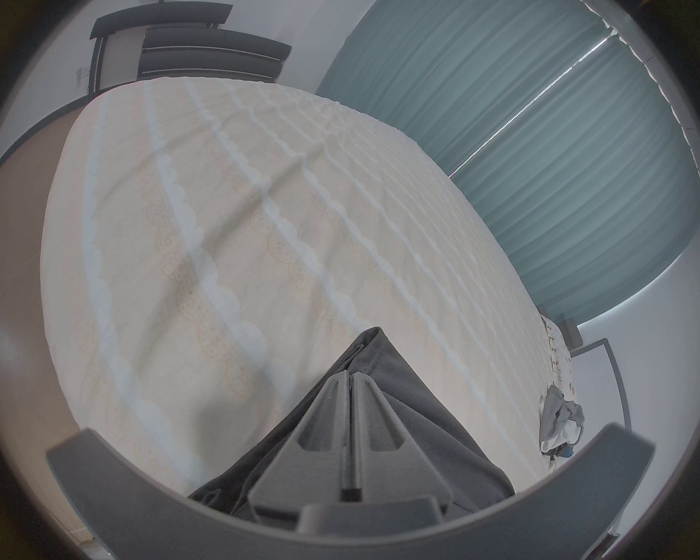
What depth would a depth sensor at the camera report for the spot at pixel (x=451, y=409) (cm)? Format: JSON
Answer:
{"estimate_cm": 16.6}
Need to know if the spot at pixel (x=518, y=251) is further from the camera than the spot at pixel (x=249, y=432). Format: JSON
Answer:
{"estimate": true}
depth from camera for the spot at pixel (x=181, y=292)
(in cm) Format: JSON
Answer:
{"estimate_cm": 9.3}
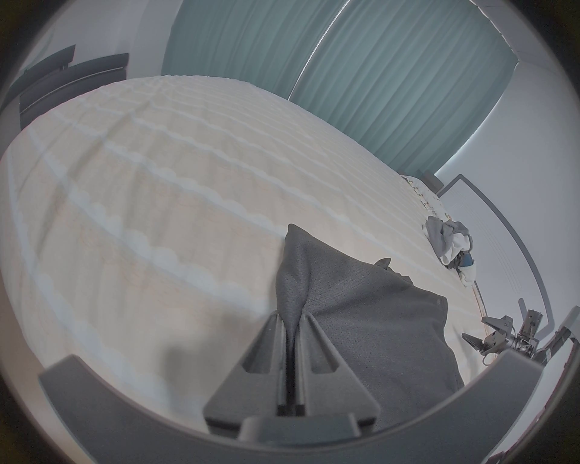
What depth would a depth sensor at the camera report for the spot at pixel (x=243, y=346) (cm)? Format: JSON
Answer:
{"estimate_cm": 8.5}
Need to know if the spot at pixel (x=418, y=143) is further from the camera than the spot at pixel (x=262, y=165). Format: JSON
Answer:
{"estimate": true}
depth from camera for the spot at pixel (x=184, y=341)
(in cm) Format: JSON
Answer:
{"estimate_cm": 7.1}
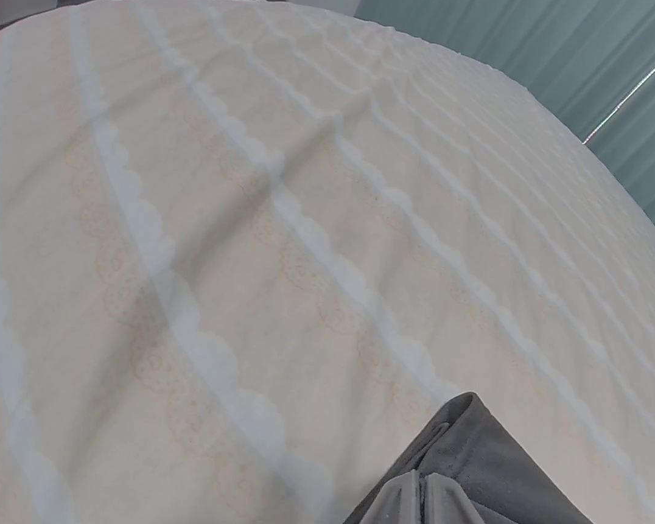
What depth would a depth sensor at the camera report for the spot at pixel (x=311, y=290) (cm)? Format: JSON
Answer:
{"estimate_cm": 15.4}
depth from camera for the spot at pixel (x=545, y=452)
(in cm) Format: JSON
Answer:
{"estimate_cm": 12.4}
